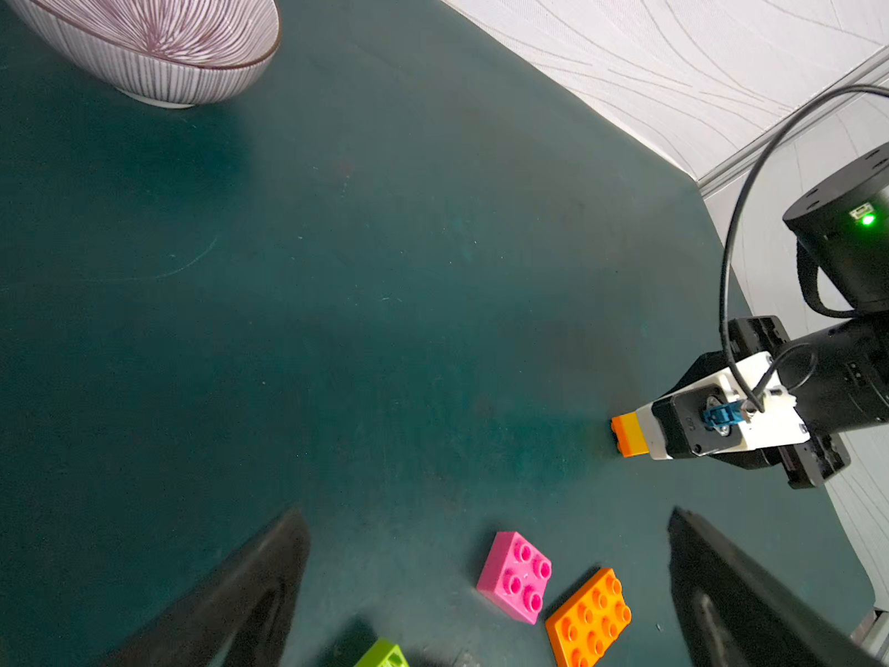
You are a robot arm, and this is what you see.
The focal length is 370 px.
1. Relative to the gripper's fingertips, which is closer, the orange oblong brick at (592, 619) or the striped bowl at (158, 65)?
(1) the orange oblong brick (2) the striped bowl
(1)
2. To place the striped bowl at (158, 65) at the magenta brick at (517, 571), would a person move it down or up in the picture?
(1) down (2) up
(1)
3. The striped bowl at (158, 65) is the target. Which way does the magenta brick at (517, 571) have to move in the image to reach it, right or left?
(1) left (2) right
(1)
